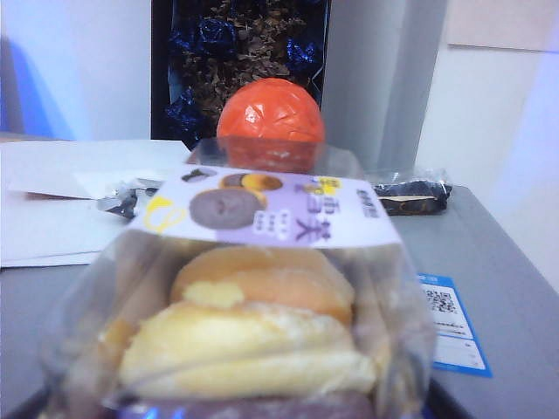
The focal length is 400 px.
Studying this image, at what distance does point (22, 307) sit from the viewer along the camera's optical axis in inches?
5.80

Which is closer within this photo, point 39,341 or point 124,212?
point 39,341

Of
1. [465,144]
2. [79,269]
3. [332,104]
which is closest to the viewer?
[79,269]

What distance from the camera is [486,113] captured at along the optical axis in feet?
1.455

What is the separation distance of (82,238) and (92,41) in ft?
1.779

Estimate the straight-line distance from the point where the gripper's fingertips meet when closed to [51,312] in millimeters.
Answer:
89

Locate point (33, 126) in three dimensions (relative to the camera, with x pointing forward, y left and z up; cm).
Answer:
(67.6, 42.5, 13.9)

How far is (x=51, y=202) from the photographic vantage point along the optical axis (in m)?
0.229

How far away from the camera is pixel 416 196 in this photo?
27.1cm

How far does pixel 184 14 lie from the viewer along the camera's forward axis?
500 mm

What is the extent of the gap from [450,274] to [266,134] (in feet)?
0.445

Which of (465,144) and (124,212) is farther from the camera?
(465,144)

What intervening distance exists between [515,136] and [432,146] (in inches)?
3.60

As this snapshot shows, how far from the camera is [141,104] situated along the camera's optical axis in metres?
0.651

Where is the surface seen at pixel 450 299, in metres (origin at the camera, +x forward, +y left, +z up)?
(0.175, -0.073, -0.040)

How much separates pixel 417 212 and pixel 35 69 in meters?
0.655

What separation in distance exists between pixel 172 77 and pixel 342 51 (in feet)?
0.836

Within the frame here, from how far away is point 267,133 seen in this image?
255 mm

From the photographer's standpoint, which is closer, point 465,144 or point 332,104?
point 465,144

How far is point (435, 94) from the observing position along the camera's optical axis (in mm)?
438

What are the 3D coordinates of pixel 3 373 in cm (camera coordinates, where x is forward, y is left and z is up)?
(12.0, 8.5, -5.0)

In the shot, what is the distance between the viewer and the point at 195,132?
0.511 m

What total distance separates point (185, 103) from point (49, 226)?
0.339 meters

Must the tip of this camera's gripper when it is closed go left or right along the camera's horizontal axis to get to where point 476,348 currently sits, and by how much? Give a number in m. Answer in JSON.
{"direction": "right", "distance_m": 0.080}

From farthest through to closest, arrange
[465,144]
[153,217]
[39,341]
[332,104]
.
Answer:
[332,104], [465,144], [39,341], [153,217]

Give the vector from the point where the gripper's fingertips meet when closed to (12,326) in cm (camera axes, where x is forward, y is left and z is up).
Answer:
(4.2, 8.5, -0.4)
